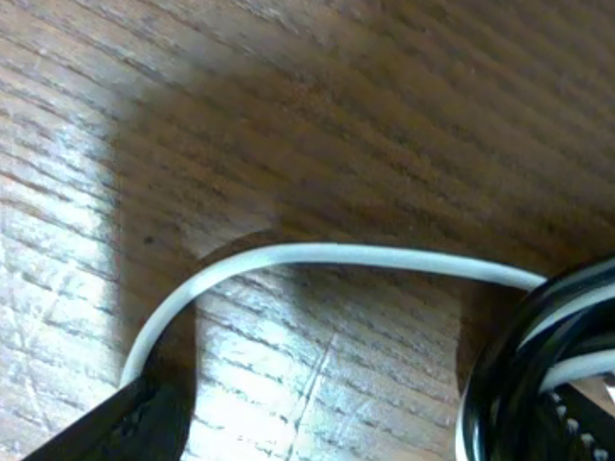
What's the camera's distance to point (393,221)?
0.088 m.

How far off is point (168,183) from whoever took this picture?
0.086 m.

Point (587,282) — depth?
0.087 m.

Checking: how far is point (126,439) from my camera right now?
0.079 m.

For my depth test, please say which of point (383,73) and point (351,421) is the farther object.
Point (351,421).

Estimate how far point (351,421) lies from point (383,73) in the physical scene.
0.062 m.

